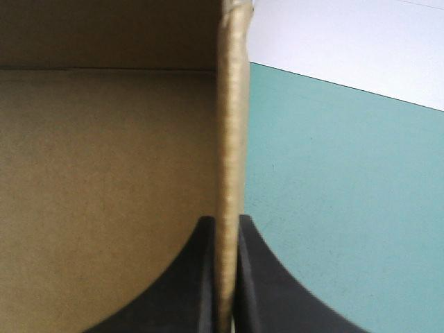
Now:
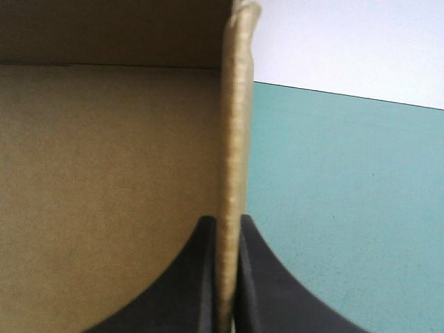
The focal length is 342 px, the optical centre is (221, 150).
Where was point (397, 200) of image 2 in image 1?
[319, 155]
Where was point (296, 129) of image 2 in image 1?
[250, 96]
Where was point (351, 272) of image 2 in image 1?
[271, 202]
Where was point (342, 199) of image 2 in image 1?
[276, 151]
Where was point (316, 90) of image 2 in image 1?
[272, 67]
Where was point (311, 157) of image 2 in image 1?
[257, 118]
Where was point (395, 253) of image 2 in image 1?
[308, 192]
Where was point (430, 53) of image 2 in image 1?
[368, 44]
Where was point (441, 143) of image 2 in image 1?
[364, 117]
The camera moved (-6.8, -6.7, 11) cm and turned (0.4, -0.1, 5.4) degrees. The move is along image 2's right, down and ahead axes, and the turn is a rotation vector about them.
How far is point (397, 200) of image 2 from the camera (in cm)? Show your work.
In image 1: (319, 155)
Lens distortion: small
Without the rotation = (319, 155) rotated by (-0.4, 0.1, -5.4) degrees = (320, 148)
Parallax in x = 320 - 397 = -77 px
Pixels from centre = 320 - 221 = 99 px
Depth = (focal length · move right - pixels from centre · move ahead) / parallax = (342 · (-6.8) - 99 · 11) / (-77) = (-2325.6 - 1089) / (-77) = -3414.6 / (-77) = 44.3 cm
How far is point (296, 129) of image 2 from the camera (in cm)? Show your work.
In image 1: (250, 96)
Lens distortion: small
Without the rotation = (250, 96) rotated by (-0.4, 0.1, -5.4) degrees = (245, 96)
Parallax in x = 245 - 296 = -51 px
Pixels from centre = 245 - 221 = 24 px
Depth = (focal length · move right - pixels from centre · move ahead) / parallax = (342 · (-6.8) - 24 · 11) / (-51) = (-2325.6 - 264) / (-51) = -2589.6 / (-51) = 50.8 cm
